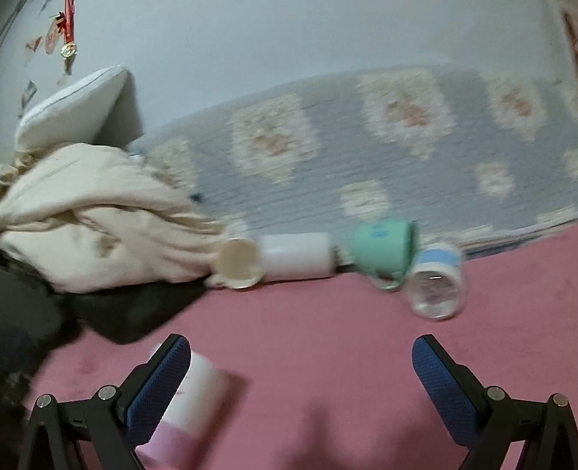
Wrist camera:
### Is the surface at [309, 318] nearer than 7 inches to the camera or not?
nope

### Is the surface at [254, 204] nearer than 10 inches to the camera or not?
nope

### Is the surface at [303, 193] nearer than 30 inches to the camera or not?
yep

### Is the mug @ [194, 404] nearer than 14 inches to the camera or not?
yep

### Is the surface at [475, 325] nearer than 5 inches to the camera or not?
nope

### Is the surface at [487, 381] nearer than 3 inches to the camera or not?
nope

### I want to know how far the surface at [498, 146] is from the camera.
16.3 inches

